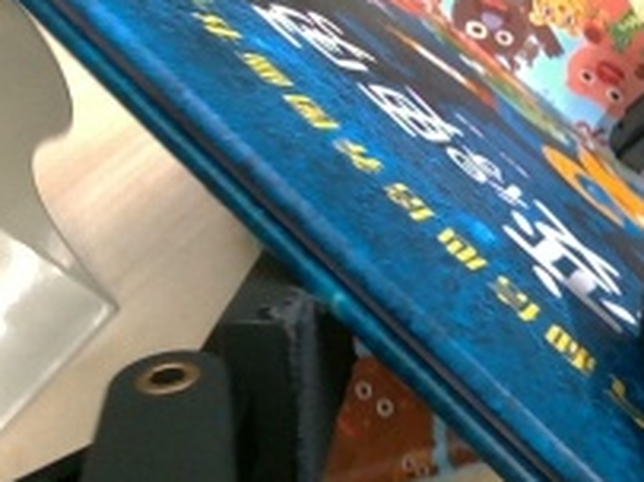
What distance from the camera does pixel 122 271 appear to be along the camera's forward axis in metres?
0.30

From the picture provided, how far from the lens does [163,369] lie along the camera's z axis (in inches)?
2.79

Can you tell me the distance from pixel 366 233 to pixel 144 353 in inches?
8.78

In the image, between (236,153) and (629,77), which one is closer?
(236,153)

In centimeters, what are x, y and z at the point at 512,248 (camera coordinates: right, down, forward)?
(3.1, 0.1, 10.9)

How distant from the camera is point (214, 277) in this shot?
12.06 inches

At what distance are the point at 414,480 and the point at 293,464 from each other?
17.9 centimetres

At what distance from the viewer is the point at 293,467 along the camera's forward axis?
7.6 centimetres

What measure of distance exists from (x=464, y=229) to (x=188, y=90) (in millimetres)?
43

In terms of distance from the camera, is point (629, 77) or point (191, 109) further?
point (629, 77)

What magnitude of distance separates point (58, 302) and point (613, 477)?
0.26 metres

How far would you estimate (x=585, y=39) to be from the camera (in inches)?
14.61

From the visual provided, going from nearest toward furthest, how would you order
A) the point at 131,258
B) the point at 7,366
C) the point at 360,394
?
the point at 360,394 → the point at 7,366 → the point at 131,258

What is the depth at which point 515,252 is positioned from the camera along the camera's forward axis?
109 millimetres

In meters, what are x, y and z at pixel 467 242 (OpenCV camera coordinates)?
(0.021, 0.000, 0.097)

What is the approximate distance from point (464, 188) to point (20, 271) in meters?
0.22

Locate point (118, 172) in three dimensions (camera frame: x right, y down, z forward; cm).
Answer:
(-8.8, -3.1, 32.5)

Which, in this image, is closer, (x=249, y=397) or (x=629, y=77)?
(x=249, y=397)

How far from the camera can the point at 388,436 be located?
0.810 ft

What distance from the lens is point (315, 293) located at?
3.12 inches

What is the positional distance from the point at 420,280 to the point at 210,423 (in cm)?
2.9

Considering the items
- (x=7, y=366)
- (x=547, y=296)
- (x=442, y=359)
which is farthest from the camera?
(x=7, y=366)

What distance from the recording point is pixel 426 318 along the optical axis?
75 millimetres
